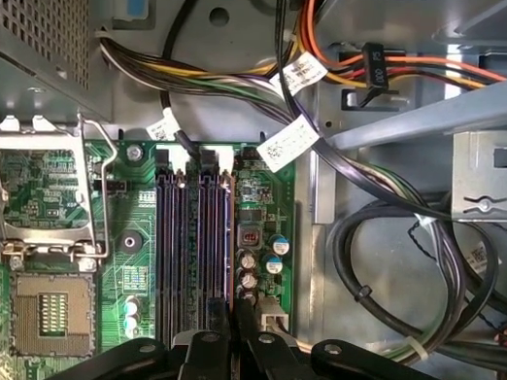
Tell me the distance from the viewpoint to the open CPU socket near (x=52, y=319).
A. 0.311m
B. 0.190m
B
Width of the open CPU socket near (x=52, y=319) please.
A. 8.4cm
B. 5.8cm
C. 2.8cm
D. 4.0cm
D
